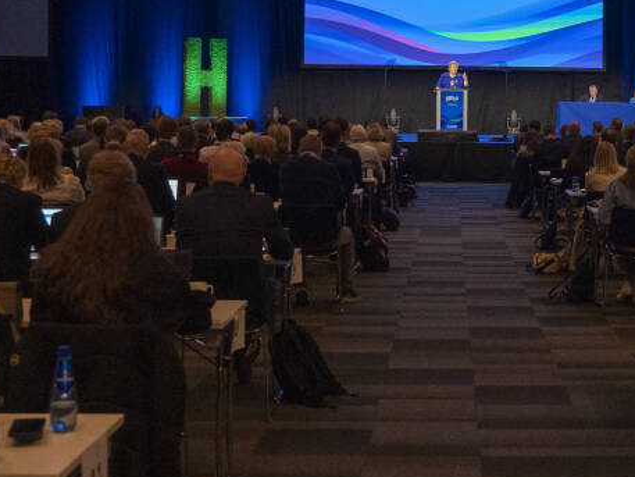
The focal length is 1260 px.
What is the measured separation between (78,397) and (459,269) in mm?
7900

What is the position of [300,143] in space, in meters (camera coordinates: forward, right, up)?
(10.53, -0.13, 0.79)

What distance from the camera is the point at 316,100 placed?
74.5 ft

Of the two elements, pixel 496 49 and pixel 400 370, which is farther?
pixel 496 49

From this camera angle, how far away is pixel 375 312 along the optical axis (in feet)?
31.4

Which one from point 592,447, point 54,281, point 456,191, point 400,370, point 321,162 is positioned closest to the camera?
point 54,281

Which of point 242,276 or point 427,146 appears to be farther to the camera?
point 427,146

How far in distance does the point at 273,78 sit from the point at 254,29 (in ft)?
3.03

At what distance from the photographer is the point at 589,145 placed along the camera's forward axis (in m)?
12.2

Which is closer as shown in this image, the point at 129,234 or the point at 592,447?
the point at 129,234

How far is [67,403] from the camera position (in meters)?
3.45

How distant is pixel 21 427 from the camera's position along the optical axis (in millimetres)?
3334

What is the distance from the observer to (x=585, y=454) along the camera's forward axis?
19.2 feet

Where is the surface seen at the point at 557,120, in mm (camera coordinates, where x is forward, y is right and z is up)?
(19424, 3761, 1842)

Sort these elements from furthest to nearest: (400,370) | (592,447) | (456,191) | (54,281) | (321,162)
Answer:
(456,191)
(321,162)
(400,370)
(592,447)
(54,281)

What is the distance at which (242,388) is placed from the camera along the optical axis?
7402mm

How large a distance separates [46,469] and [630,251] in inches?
243

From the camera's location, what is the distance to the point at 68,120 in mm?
20737

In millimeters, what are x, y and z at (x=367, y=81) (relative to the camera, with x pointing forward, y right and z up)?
(22582, 892, 2821)

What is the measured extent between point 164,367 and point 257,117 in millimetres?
19354

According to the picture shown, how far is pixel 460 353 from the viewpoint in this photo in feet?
26.4

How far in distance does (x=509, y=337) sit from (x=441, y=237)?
5419 mm

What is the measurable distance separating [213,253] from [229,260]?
0.40 m
